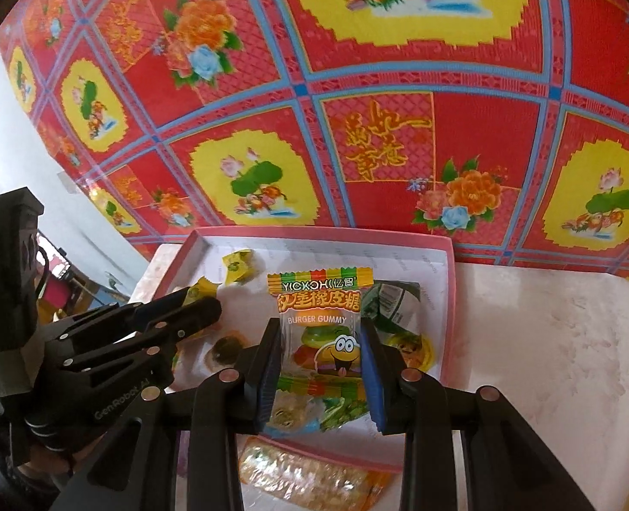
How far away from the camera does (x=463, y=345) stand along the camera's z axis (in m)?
0.167

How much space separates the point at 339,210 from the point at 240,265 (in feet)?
0.373

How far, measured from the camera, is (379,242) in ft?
0.727

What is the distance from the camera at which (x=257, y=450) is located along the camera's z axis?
0.143 m

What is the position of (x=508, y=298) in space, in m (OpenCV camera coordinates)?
(0.159, 0.035, 0.173)

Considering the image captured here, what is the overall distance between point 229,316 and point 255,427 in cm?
19.0

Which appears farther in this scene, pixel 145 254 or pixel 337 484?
pixel 145 254

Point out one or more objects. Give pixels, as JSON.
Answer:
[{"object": "orange-speckled clear packet", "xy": [313, 481]}]

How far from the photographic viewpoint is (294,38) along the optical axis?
0.350ft

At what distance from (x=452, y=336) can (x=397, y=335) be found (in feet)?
0.120

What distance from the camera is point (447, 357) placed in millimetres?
142

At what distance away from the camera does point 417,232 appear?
200mm

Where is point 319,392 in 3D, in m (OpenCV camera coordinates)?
(0.002, 0.058, 0.101)

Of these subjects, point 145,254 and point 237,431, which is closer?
point 237,431

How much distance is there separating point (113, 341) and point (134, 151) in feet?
0.608

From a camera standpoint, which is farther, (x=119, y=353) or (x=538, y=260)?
(x=538, y=260)

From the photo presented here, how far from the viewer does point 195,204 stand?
10.28 inches

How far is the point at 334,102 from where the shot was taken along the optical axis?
13.6 centimetres
